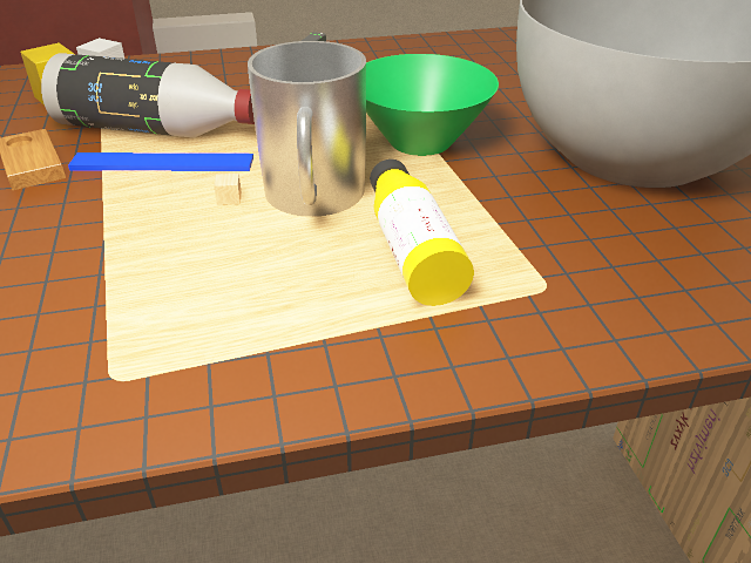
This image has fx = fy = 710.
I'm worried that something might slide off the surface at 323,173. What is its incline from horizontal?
About 88 degrees.
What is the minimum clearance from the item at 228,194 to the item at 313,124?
About 0.02 meters.
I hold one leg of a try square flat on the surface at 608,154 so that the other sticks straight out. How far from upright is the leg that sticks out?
About 61 degrees.
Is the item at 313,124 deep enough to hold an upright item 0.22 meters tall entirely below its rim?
No.
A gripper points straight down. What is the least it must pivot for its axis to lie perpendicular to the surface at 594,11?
About 83 degrees.
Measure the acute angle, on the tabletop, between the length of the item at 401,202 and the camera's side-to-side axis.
About 77 degrees.
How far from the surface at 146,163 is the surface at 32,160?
About 0.09 meters.
